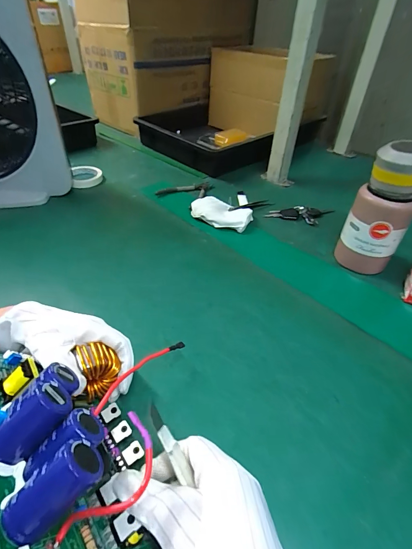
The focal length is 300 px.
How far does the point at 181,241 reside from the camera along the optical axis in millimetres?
583

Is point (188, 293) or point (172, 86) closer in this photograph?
point (188, 293)

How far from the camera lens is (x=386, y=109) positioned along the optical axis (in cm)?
162.4

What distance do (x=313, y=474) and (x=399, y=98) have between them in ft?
6.216

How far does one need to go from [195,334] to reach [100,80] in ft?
3.093

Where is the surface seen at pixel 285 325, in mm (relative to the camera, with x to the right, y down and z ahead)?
(115, 74, 439)

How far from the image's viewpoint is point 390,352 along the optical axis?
0.407 metres

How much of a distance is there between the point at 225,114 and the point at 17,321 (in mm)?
1045

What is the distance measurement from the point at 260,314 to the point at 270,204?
0.357m

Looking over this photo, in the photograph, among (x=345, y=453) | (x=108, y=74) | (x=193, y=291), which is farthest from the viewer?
(x=108, y=74)

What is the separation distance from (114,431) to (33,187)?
567 mm

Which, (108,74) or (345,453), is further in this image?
(108,74)

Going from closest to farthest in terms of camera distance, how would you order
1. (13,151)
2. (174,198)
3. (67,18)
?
1. (13,151)
2. (174,198)
3. (67,18)

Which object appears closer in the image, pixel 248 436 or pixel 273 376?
pixel 248 436

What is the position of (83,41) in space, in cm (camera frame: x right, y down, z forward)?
(-39.1, -74.6, 96.8)

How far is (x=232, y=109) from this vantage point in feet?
3.543

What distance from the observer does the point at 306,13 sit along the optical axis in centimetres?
58.5

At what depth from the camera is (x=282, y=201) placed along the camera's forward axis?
0.739 meters

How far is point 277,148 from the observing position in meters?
0.755

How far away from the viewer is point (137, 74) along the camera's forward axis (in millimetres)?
893

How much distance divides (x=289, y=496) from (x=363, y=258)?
405 mm

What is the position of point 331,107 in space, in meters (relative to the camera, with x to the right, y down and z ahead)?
(0.459, -0.609, 1.126)

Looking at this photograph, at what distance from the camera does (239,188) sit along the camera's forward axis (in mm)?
788
